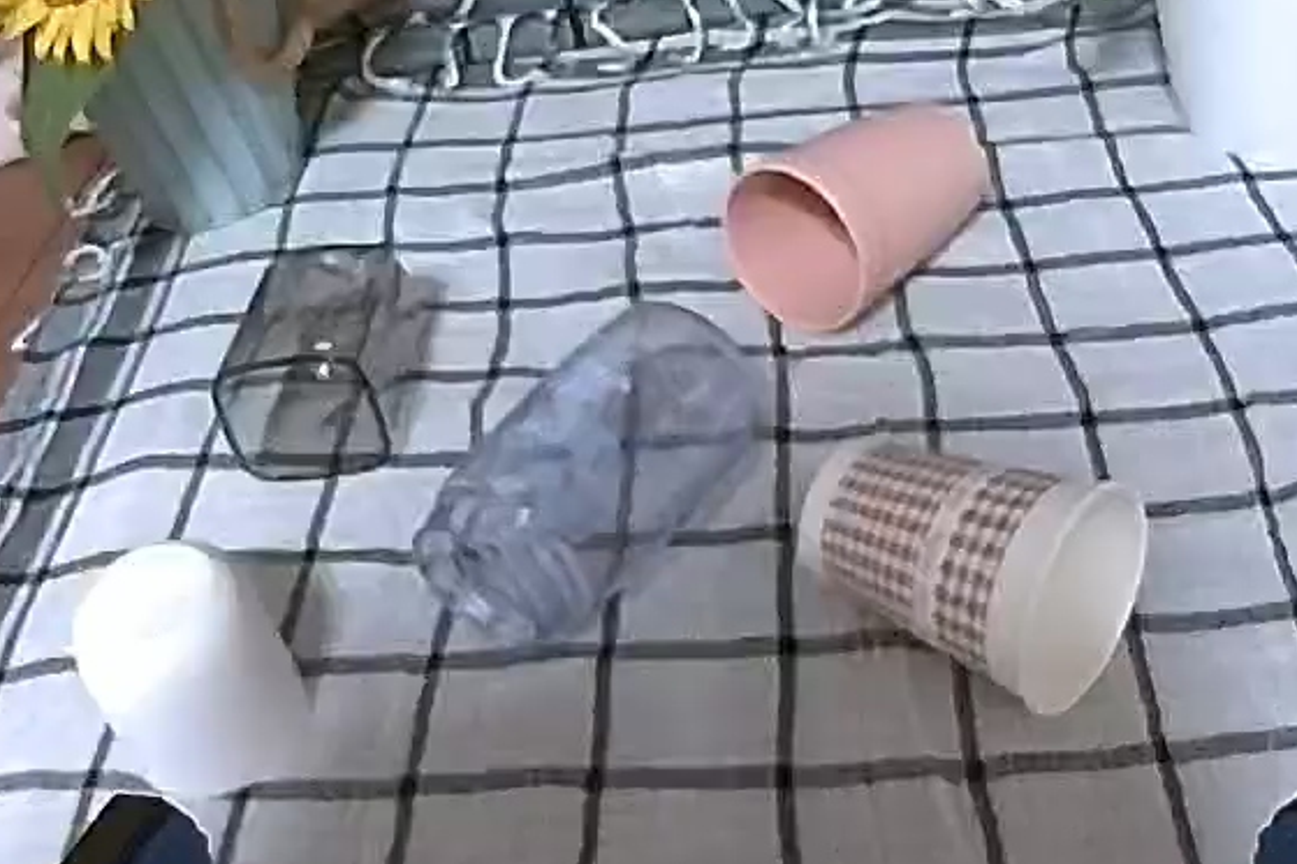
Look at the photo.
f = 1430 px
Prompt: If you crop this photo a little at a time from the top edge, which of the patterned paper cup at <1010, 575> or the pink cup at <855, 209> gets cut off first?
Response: The pink cup

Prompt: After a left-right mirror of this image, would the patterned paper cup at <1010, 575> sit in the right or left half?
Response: Left

